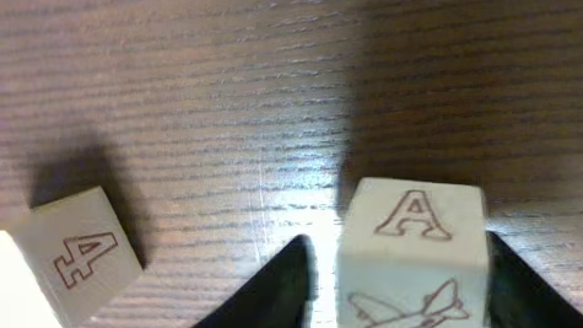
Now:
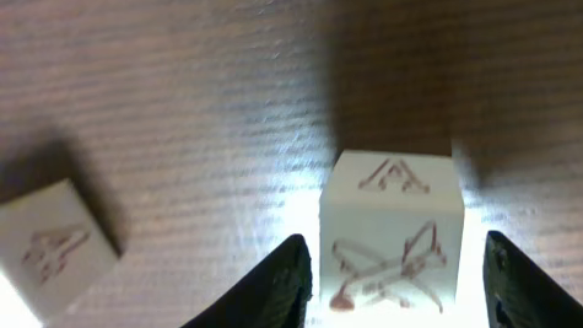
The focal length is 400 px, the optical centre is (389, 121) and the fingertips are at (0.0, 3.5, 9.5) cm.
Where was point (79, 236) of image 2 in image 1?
[107, 244]
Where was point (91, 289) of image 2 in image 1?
[114, 299]
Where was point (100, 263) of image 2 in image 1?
[124, 272]
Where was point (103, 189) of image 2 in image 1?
[135, 196]
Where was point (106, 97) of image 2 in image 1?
[146, 105]
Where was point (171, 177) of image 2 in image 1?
[201, 188]
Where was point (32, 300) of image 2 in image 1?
[58, 306]
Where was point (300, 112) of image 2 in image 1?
[336, 129]
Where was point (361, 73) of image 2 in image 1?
[399, 92]
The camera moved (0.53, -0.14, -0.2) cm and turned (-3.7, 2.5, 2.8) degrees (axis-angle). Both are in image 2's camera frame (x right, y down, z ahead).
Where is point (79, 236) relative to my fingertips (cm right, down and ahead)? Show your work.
Match in image 1: (107, 244)
Lens distortion: small
With the camera's turn undone = (107, 244) rotated by (3.7, -2.5, -2.8) degrees = (92, 234)
Parallax in x = 92 - 79 = 13 px
Pixels from centre = 92 - 389 = -297 px
Depth = (focal length * move right - pixels from centre * move ahead) / parallax = (400 * 0.53 - (-297) * (-0.2)) / 13 = (212 - 59.4) / 13 = 152.6 / 13 = 11.7 cm
Right of the camera: about -9.2 cm
Down from the camera: about 3.4 cm
Offset = (right, down, depth) - fingertips = (-9.2, 3.4, 11.7) - (0.0, 3.5, 9.5) = (-9.2, -0.1, 2.2) cm
Between the fingers? no
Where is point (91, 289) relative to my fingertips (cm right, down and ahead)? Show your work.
Match in image 1: (114, 299)
Lens distortion: small
With the camera's turn undone = (114, 299) rotated by (3.7, -2.5, -2.8) degrees = (104, 287)
Parallax in x = 104 - 91 = 13 px
Pixels from centre = 104 - 389 = -285 px
Depth = (focal length * move right - pixels from centre * move ahead) / parallax = (400 * 0.53 - (-285) * (-0.2)) / 13 = (212 - 57) / 13 = 155 / 13 = 11.9 cm
Right of the camera: about -9.0 cm
Down from the camera: about 5.1 cm
Offset = (right, down, depth) - fingertips = (-9.0, 5.1, 11.9) - (0.0, 3.5, 9.5) = (-9.0, 1.6, 2.4) cm
Between the fingers? no
